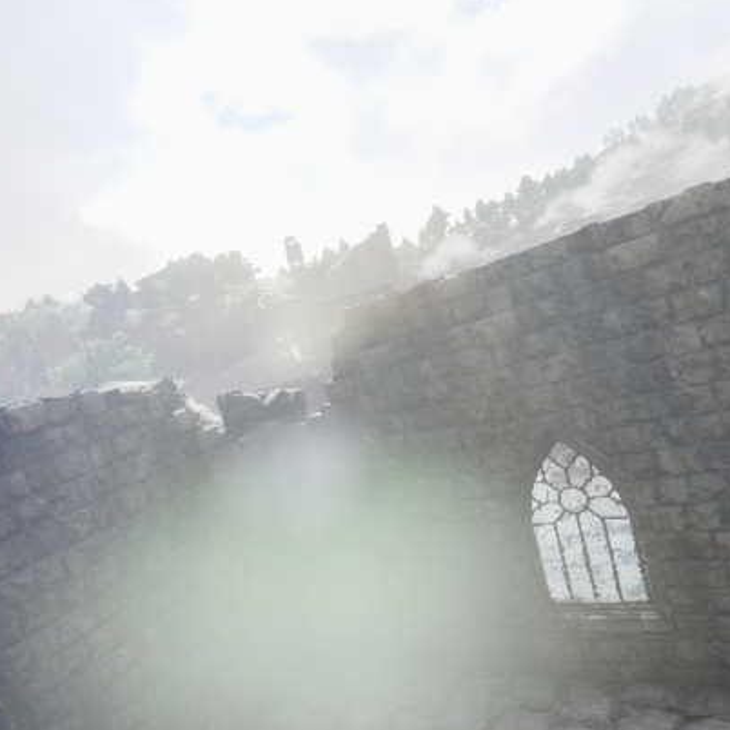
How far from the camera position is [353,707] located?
392 inches

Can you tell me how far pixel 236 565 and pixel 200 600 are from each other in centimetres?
103

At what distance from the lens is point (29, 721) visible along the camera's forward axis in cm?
679

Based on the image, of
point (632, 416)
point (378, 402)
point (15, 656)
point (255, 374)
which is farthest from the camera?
point (255, 374)

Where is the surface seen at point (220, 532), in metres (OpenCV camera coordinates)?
(-2.64, 3.07, 10.13)

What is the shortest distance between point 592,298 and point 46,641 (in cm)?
882

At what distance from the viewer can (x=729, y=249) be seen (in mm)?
7886

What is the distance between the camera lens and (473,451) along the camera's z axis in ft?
32.2

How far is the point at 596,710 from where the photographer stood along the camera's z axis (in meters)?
8.84

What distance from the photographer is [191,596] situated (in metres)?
9.29

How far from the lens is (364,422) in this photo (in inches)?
422

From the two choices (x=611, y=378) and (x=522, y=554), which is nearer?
(x=611, y=378)

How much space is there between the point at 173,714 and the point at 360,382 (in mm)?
6255

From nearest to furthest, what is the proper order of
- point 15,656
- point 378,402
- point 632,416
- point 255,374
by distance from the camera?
point 15,656
point 632,416
point 378,402
point 255,374

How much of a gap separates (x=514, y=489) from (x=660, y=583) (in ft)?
7.73

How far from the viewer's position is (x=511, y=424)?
372 inches

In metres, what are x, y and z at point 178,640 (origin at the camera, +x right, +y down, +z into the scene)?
(-3.03, 4.48, 8.89)

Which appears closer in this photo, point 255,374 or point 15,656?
point 15,656

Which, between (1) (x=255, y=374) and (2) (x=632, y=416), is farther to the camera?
(1) (x=255, y=374)

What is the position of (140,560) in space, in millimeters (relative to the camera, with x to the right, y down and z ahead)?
(-3520, 3074, 8590)

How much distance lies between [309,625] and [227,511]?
128 inches

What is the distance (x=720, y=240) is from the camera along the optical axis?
311 inches

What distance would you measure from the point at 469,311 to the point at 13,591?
759cm
